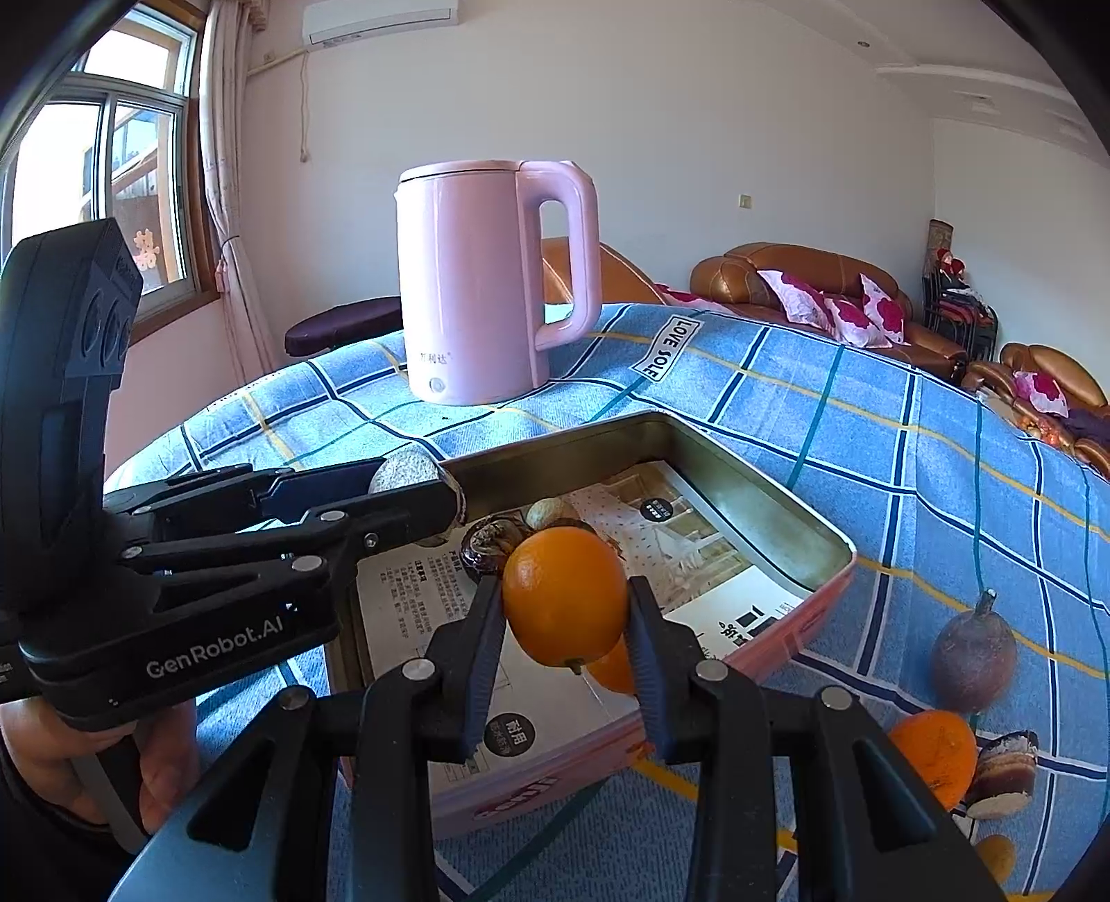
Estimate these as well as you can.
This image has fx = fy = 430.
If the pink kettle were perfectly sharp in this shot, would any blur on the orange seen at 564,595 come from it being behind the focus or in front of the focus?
in front of the focus
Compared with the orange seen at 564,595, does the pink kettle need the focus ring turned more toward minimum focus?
no
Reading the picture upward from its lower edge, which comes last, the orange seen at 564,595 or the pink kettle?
the pink kettle
